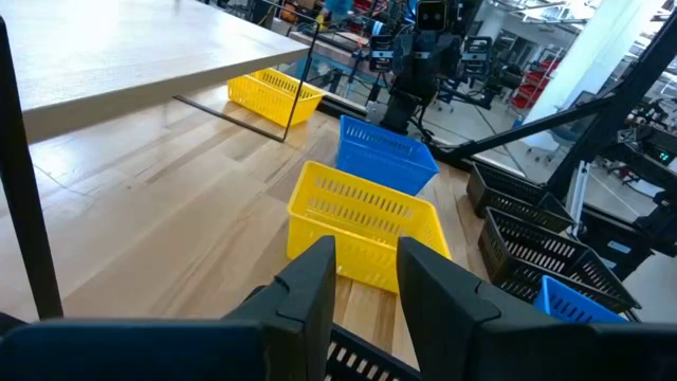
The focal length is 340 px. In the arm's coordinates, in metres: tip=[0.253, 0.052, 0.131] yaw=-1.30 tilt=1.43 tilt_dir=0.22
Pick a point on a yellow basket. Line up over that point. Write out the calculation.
Yellow basket: at (346, 207)
Going straight down, the gripper lands: below the image
Error right in the image ≈ 0.041 m
Error up in the image ≈ 0.256 m
Image right, in the arm's axes = (cos(yaw), sin(yaw)) = (cos(-1.30), sin(-1.30)) = (0.267, -0.964)
Image up, in the arm's axes = (-sin(yaw), cos(yaw)) = (0.964, 0.267)
Move = error right × image right + error up × image up = 0.041 × (0.267, -0.964) + 0.256 × (0.964, 0.267) = (0.258, 0.029) m
Target = tip + move = (0.253, 0.052) + (0.258, 0.029) = (0.511, 0.081) m
Length of the move = √(0.258² + 0.029²) = 0.260 m
Lined up to begin with (within 0.02 m)? 0.260 ≥ 0.02, so no
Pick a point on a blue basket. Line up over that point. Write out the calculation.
Blue basket: at (382, 157)
Going straight down, the gripper lands: below the image
Error right in the image ≈ 0.085 m
Error up in the image ≈ 0.366 m
Image right, in the arm's axes = (cos(yaw), sin(yaw)) = (cos(-1.30), sin(-1.30)) = (0.267, -0.964)
Image up, in the arm's axes = (-sin(yaw), cos(yaw)) = (0.964, 0.267)
Move = error right × image right + error up × image up = 0.085 × (0.267, -0.964) + 0.366 × (0.964, 0.267) = (0.376, 0.016) m
Target = tip + move = (0.253, 0.052) + (0.376, 0.016) = (0.629, 0.068) m
Length of the move = √(0.376² + 0.016²) = 0.376 m
Lined up to begin with (within 0.02 m)? 0.376 ≥ 0.02, so no
